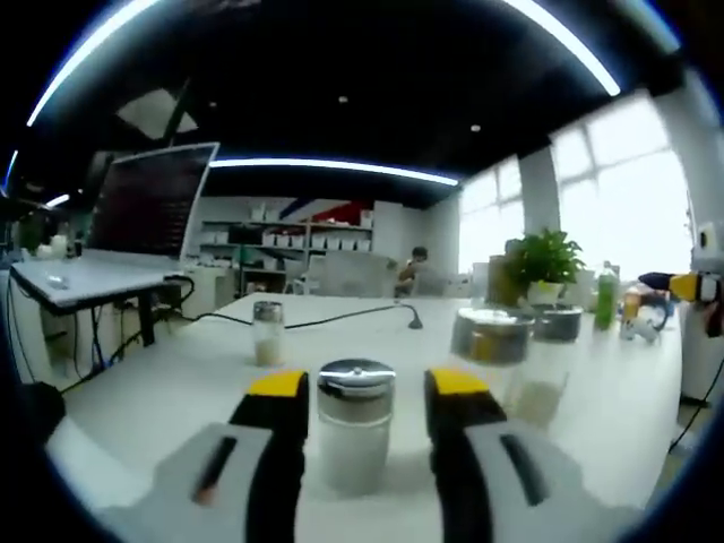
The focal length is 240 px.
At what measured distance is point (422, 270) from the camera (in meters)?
2.747

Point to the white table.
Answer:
(170,390)

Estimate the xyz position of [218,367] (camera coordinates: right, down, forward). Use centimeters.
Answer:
(-20.4, 13.4, 25.3)

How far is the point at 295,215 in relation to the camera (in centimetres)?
513.6

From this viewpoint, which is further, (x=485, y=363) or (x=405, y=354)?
(x=405, y=354)

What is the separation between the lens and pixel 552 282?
756 mm

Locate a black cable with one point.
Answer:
(341, 316)

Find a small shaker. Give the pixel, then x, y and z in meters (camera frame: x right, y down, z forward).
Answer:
[267, 334], at (-0.136, 0.089, 0.289)

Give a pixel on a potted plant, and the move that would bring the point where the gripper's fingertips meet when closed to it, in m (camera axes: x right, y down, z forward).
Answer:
(545, 260), offset (0.715, -0.081, 0.631)

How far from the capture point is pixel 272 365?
0.292m

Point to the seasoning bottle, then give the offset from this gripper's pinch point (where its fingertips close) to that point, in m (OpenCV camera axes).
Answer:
[355,437], offset (-0.004, 0.034, -0.028)

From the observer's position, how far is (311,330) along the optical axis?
0.508 m

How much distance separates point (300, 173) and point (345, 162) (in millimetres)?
1683

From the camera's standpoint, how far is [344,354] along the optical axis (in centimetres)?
37.3

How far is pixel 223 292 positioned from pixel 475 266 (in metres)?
3.758

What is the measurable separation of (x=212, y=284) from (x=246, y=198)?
282.5 centimetres

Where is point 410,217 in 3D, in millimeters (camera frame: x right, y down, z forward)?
(1001, -1228, 5575)

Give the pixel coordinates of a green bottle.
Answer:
(608, 300)

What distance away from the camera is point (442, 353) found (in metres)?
0.395

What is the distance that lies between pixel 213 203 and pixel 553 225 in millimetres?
6505

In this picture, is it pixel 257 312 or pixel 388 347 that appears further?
pixel 388 347

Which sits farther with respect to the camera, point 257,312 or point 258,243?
point 258,243

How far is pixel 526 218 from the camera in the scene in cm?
260.9
